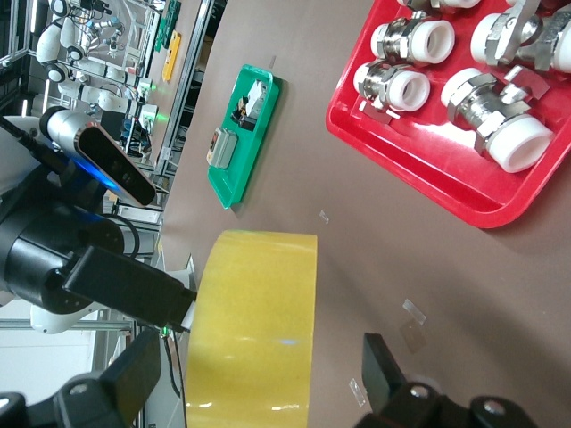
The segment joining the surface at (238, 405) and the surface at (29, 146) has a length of 22.5cm.
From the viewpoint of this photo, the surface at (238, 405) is 15.5cm away.
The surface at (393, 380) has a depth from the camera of 11.4cm.
